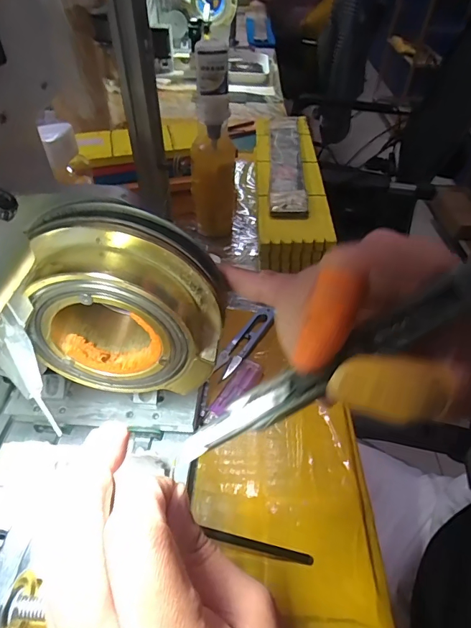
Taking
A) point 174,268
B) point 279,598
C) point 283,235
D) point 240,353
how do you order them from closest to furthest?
1. point 174,268
2. point 279,598
3. point 240,353
4. point 283,235

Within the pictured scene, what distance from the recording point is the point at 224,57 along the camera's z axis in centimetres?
42.1

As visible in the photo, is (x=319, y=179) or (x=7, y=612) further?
(x=319, y=179)

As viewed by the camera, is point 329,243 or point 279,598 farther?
point 329,243

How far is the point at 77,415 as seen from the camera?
309 mm

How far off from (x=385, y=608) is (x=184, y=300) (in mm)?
230

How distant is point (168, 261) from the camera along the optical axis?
0.205 meters

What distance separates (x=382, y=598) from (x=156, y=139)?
38.9cm

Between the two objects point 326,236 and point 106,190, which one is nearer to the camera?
point 106,190

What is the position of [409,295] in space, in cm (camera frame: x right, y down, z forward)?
(7.0, -0.7, 16.5)

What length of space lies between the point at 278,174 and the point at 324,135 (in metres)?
1.869

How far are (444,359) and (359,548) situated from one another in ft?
0.602

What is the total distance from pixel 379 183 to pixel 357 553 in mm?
797

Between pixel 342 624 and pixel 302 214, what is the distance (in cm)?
36.9

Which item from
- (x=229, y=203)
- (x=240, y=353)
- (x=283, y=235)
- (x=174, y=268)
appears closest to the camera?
(x=174, y=268)

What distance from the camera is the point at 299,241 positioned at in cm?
43.7

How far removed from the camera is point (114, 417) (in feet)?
1.017

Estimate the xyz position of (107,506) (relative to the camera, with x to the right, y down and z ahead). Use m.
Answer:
(-0.046, 0.069, 0.147)

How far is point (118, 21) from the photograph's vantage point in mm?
290

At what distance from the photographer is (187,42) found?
3.576 feet

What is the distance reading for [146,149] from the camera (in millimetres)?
363

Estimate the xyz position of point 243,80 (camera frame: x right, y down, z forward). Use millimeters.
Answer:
(21, -582, 1016)

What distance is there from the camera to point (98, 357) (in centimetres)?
24.4
